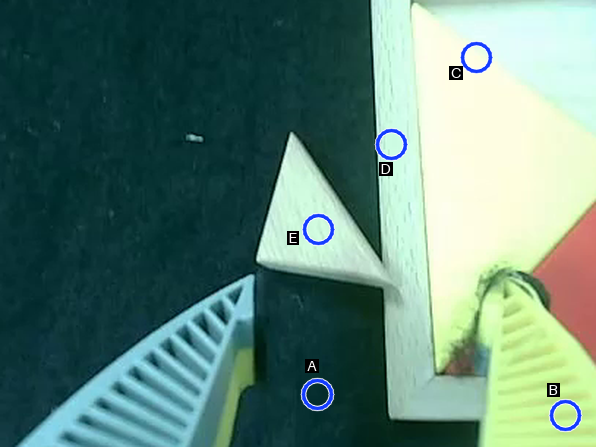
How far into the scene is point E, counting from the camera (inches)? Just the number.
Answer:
6.2
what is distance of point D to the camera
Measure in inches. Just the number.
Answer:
6.6
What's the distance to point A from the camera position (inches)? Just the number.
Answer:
6.1
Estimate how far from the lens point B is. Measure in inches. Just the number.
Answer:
3.6
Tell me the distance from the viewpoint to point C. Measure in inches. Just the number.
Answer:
6.8
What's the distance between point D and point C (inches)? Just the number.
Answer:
1.3
